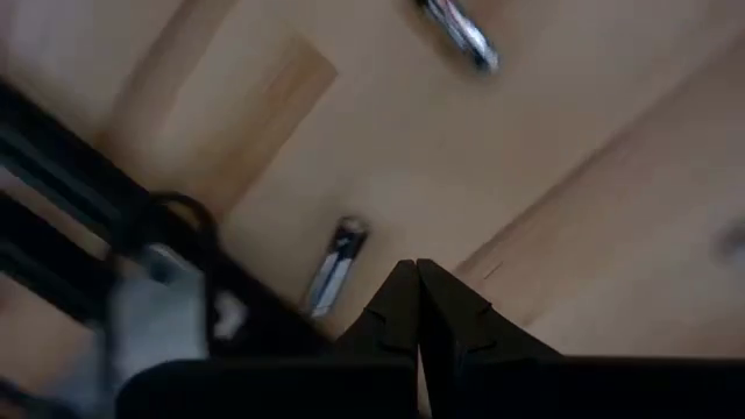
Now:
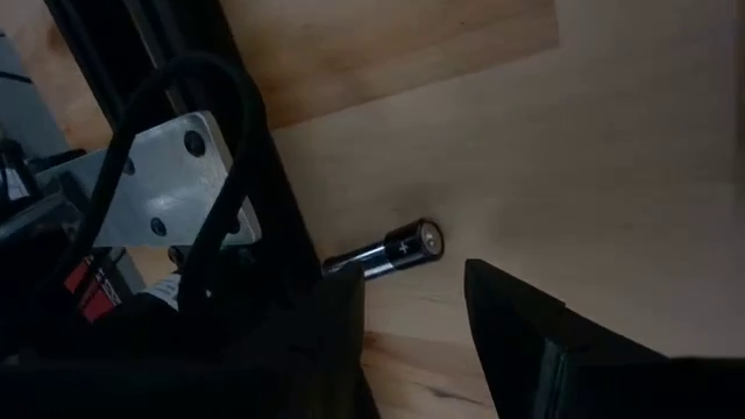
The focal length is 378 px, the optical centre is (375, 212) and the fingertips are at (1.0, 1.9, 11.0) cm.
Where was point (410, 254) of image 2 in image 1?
[351, 240]
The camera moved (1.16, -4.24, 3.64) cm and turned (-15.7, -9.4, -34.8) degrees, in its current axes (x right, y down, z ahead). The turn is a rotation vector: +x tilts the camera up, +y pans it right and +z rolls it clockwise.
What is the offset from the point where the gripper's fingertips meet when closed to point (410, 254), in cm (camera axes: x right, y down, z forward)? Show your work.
In image 1: (351, 240)
Lens distortion: small
With the camera's turn undone = (351, 240) rotated by (15.7, 9.4, 34.8) degrees = (429, 141)
Disparity in y = 141 - 254 = -113 px
Pixels from centre = 141 - 212 = -71 px
Depth = (focal length * move down - pixels from centre * move ahead) / disparity = (378 * (-4.24) - (-71) * 3.64) / (-113) = (-1602.72 - (-258.44)) / (-113) = -1344.28 / (-113) = 11.9 cm
Right of the camera = (x - centre x) * depth / focal length = (410 - 375) * 11.9 / 378 = 1.1 cm
Down from the camera = (y - centre y) * depth / focal length = (254 - 212) * 11.9 / 378 = 1.3 cm
Offset = (right, down, depth) - fingertips = (1.1, 1.3, 11.9) - (1.0, 1.9, 11.0) = (0.1, -0.6, 0.9) cm
If I closed now, would that point be between the fingertips? maybe
